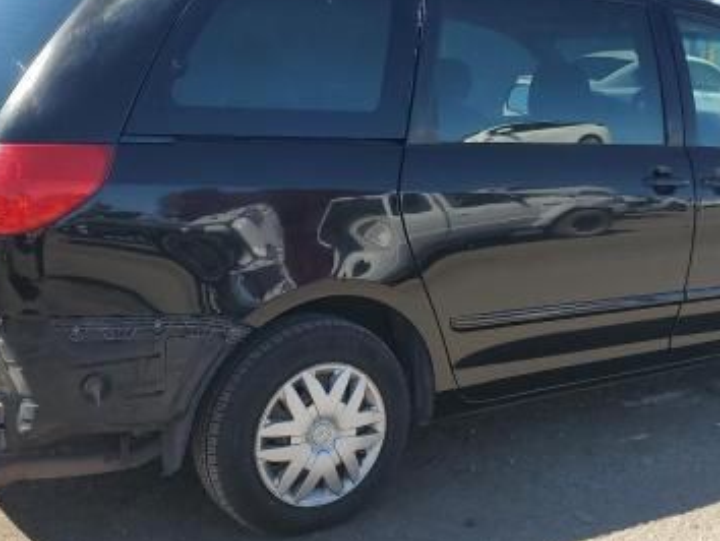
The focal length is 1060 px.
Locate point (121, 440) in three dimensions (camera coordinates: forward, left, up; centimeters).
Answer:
(321, 72, -51)

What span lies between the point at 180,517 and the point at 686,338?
2219 mm

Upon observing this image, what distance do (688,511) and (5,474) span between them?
2.30 metres

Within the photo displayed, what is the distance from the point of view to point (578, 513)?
3.69 meters

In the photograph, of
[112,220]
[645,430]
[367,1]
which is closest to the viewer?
[112,220]

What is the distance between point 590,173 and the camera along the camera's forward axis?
3.93m

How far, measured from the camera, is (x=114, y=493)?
3.79m

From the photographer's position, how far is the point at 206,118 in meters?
3.18

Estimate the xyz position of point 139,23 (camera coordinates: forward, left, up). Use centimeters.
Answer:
(312, 64, 72)

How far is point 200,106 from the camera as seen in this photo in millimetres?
3176

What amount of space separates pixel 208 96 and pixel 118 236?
518 millimetres

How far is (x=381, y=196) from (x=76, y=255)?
0.99m

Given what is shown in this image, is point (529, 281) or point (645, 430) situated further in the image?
point (645, 430)

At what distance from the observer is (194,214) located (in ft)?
10.2

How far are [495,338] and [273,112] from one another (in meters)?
1.16

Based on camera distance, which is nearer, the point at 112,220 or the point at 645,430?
the point at 112,220

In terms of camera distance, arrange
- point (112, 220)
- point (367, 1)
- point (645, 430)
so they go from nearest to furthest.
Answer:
point (112, 220) < point (367, 1) < point (645, 430)

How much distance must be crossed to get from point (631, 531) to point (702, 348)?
124cm

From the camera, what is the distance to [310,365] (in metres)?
3.35

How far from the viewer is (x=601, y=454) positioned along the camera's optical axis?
4.21 m

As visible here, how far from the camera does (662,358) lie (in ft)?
14.4

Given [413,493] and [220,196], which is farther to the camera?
[413,493]

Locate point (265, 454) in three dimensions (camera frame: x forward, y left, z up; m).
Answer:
(3.34, 0.30, -0.58)
